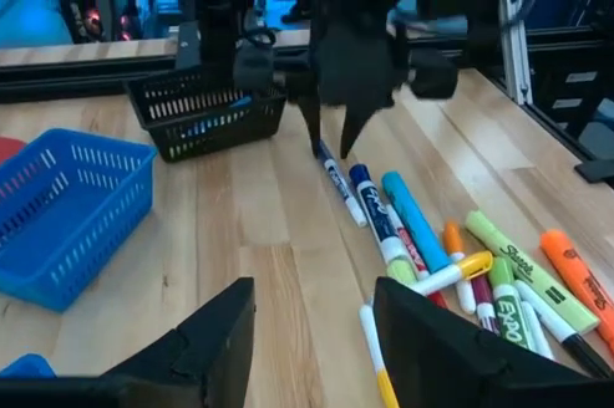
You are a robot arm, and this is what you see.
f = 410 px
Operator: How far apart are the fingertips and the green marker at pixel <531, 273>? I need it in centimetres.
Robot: approx. 25.4 cm
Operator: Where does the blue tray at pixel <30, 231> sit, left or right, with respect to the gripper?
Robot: left
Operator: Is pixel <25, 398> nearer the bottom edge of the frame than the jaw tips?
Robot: yes
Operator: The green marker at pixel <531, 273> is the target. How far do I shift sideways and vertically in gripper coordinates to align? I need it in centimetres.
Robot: right by 17.3 cm, then down by 7.6 cm
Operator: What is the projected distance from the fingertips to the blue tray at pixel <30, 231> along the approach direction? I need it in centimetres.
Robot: approx. 22.7 cm
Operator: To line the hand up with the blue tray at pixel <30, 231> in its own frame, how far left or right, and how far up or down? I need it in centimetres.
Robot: left by 22.7 cm, then down by 6.6 cm
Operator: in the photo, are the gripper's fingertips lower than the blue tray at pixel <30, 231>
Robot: yes
